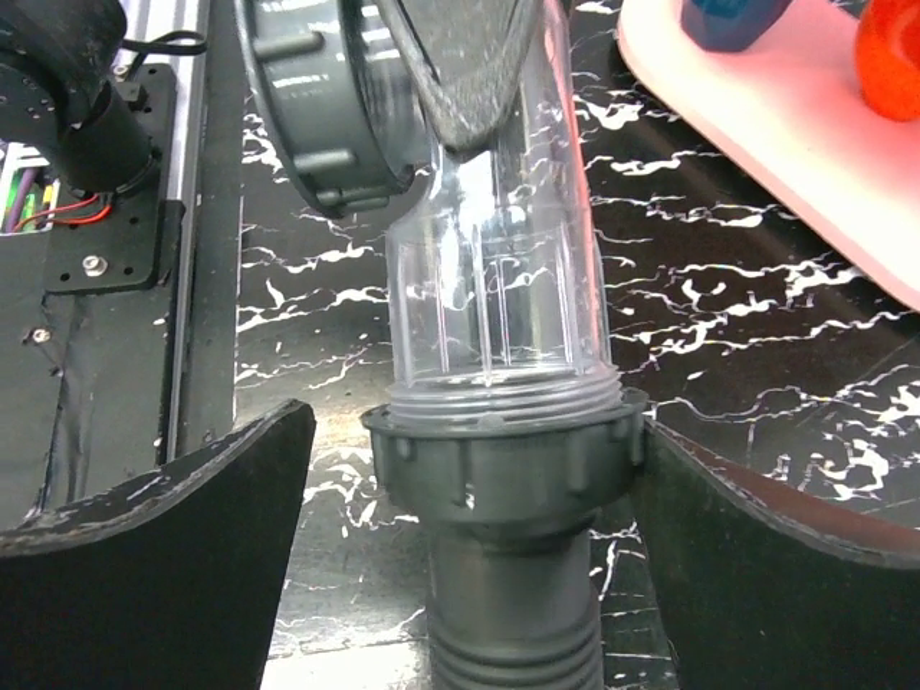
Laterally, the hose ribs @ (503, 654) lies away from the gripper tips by 1.0 cm right.
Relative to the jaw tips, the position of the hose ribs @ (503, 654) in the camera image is lower.
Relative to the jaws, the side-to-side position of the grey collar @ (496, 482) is 0.8 cm right.
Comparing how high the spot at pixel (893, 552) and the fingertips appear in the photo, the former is lower.
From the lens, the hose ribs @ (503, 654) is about 12.3 cm away.
